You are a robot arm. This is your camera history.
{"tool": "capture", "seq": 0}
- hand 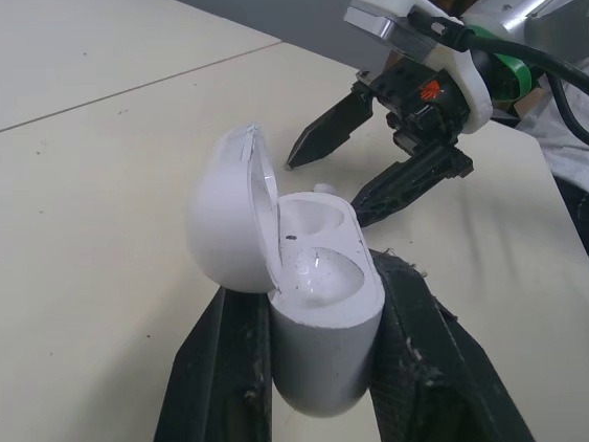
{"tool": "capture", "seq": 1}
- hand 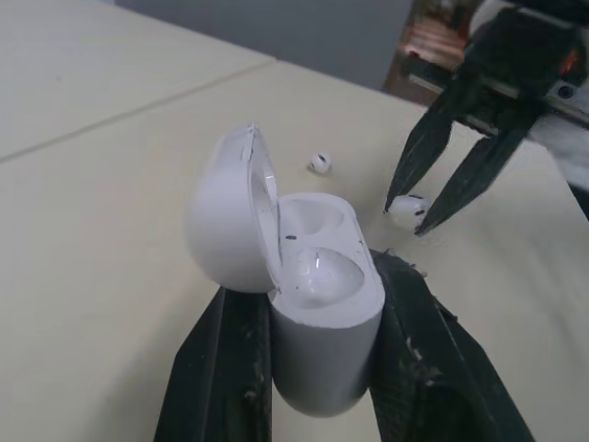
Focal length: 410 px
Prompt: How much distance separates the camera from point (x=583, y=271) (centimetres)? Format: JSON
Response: {"answer_cm": 30.1}

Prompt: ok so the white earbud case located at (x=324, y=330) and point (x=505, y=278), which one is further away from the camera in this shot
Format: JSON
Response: {"answer": "point (x=505, y=278)"}

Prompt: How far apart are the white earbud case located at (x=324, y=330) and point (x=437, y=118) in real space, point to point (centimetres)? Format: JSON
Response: {"answer_cm": 14.6}

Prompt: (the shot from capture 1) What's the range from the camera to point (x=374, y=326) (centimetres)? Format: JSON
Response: {"answer_cm": 6.7}

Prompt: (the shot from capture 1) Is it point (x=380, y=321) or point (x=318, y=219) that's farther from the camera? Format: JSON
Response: {"answer": "point (x=318, y=219)"}

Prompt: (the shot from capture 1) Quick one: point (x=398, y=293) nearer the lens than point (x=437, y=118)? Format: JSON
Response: {"answer": true}

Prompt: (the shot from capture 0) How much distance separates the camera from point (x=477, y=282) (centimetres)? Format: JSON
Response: {"answer_cm": 26.3}

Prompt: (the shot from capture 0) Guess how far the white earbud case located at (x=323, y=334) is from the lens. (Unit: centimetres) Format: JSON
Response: {"answer_cm": 6.4}

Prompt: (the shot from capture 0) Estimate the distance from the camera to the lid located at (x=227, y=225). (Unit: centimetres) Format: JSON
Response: {"answer_cm": 6.2}

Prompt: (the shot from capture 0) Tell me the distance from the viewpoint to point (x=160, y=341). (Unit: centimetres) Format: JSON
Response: {"answer_cm": 16.5}

